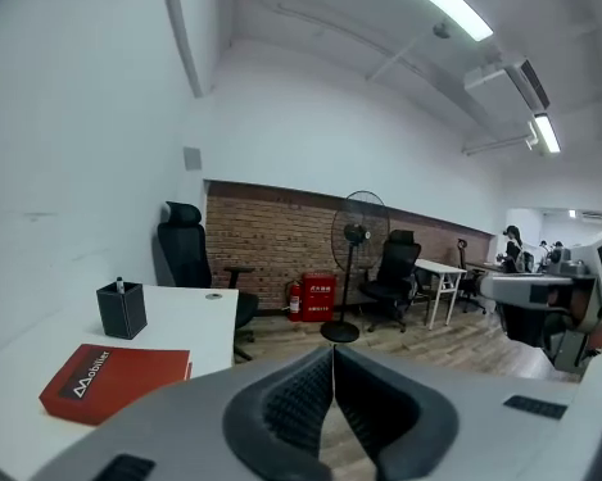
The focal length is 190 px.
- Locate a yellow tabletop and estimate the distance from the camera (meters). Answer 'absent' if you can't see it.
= absent
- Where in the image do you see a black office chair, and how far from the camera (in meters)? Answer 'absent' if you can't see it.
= (184,263), 1.3 metres
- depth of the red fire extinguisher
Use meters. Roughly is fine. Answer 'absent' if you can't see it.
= 2.1
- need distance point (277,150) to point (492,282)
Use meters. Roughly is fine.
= 2.0
